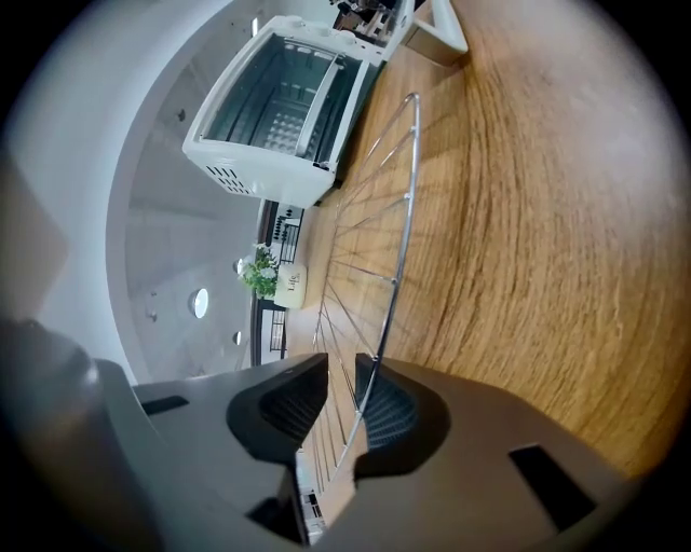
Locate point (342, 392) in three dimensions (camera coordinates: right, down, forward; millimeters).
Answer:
(-2, 134, 156)

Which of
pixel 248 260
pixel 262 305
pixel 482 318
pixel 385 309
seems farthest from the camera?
pixel 262 305

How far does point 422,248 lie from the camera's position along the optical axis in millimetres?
97

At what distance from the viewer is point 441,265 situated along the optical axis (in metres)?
0.083

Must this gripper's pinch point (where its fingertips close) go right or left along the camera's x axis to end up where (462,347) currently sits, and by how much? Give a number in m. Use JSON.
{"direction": "right", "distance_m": 0.063}

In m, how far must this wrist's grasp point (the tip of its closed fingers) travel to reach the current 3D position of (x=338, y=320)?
0.092

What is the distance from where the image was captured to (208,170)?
8.83 inches

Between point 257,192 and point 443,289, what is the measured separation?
442 mm

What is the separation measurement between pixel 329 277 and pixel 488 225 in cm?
21.9

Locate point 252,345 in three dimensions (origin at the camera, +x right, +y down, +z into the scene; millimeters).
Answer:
(-664, 527, 1020)

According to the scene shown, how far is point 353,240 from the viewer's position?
19.5 centimetres

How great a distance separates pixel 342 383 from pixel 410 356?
10.9cm

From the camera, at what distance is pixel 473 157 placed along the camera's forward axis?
6.5cm

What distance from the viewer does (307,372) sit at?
0.260 feet

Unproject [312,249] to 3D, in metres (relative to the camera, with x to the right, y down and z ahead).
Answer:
(-0.085, -0.061, 0.424)

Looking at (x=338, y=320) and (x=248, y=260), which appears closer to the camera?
(x=338, y=320)

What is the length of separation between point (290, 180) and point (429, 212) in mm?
261

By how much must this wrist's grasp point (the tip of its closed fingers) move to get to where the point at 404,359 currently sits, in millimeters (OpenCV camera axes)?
(46, 3, -12)

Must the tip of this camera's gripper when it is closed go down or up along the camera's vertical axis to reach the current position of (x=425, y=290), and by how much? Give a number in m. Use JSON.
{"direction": "up", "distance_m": 0.042}

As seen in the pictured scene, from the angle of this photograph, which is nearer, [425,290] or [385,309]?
[425,290]

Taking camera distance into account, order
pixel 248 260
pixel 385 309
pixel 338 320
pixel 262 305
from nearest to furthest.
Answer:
pixel 385 309 < pixel 338 320 < pixel 248 260 < pixel 262 305

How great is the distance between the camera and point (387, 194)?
0.464 feet

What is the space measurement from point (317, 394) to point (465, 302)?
10.2cm

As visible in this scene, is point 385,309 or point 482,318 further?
point 385,309

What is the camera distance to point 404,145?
0.400 feet

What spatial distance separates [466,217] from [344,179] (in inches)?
9.80

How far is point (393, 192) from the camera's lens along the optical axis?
0.132 metres
